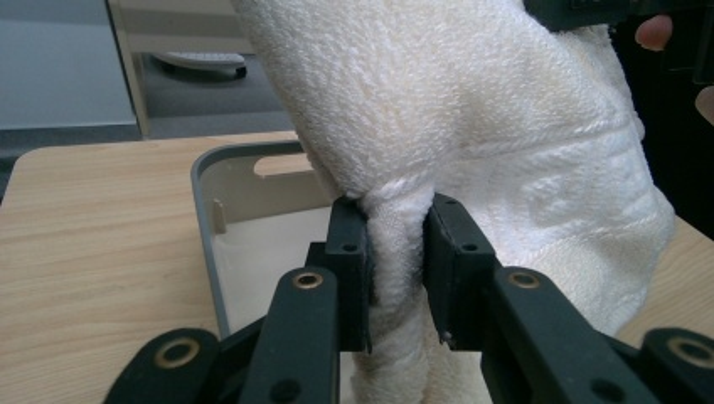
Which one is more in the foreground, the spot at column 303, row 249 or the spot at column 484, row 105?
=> The spot at column 484, row 105.
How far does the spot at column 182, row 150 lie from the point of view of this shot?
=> 44.2 cm.
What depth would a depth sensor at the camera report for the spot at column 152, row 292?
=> 30.1 cm.
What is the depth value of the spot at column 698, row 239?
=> 49.8 cm.
